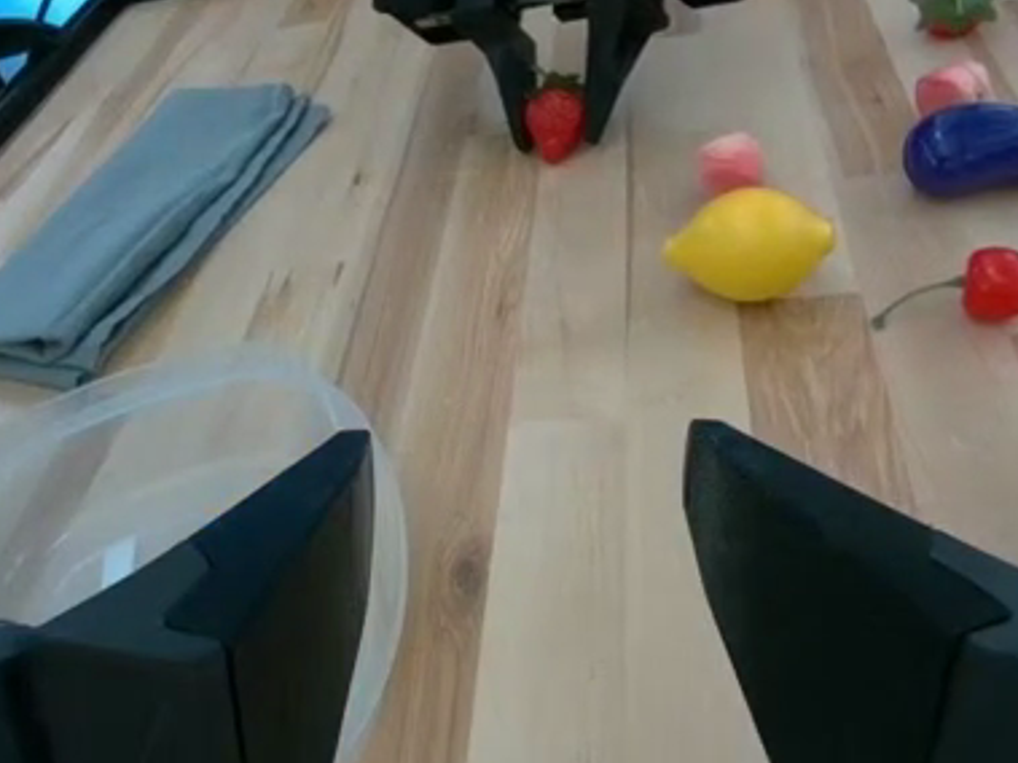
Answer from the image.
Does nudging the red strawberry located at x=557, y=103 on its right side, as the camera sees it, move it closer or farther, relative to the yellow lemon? farther
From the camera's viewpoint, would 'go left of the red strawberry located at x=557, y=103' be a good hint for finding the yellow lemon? no
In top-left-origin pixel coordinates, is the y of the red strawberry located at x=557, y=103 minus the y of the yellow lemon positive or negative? negative
